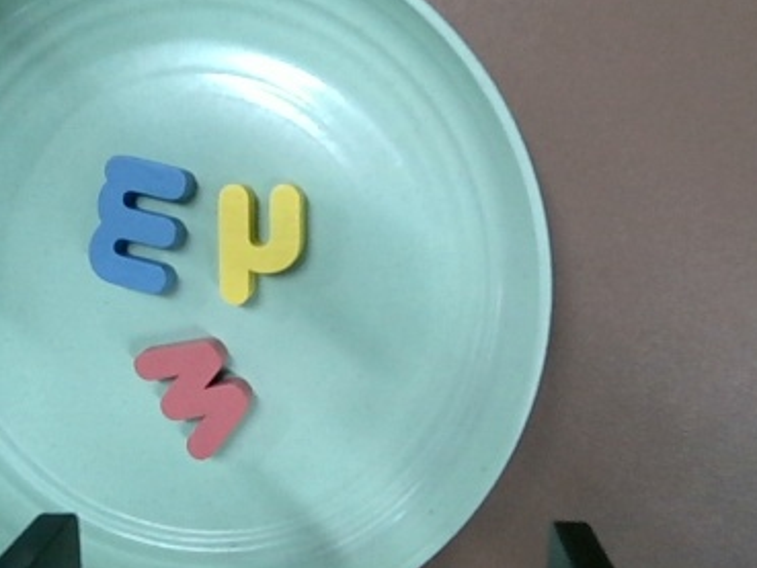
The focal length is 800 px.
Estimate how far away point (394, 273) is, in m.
0.229
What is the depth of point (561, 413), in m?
0.236
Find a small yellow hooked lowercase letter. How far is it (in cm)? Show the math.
Position in the image: (247, 259)
Edges: (220, 245), (304, 245)
Apparent size = 304 - 220 = 84 px
Actual size ~ 2.4 cm
Distance = focal length * actual size / apparent size = 800 * 2.4 / 84 = 22.9 cm
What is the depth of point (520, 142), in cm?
19.8
